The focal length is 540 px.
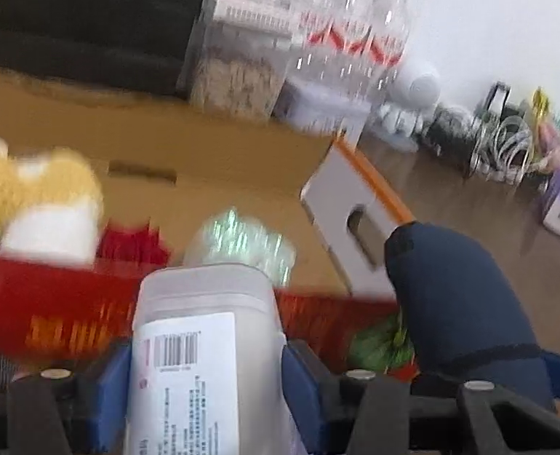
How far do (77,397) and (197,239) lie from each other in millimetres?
223

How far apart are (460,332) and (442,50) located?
0.72 m

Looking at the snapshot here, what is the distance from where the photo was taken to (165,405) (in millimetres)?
128

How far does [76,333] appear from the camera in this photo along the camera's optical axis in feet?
0.79

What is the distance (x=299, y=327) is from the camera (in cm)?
27.6

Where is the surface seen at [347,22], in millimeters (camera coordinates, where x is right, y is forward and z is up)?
(94, 684, 271)

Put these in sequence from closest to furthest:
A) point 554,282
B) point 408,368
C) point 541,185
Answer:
point 408,368
point 554,282
point 541,185

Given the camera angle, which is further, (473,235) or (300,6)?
(300,6)

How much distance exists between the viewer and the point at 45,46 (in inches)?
19.94

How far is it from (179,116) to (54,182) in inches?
6.46

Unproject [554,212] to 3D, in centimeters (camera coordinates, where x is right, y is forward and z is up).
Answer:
(39.9, 71.4, 1.9)

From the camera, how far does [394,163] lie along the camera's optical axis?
71.9 cm

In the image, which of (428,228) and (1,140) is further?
(1,140)

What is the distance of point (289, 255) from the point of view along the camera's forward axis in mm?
328

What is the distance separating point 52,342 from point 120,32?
0.39 metres

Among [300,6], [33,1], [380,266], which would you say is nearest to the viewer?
[380,266]

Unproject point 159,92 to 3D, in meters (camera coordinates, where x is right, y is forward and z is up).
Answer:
(-0.131, 0.576, 0.149)

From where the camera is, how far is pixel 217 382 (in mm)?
131

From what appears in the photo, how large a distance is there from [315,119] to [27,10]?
0.35m

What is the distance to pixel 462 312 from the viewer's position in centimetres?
20.4

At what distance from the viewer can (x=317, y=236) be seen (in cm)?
46.4

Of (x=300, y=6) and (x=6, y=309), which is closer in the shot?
(x=6, y=309)

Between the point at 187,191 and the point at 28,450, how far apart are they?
15.30 inches
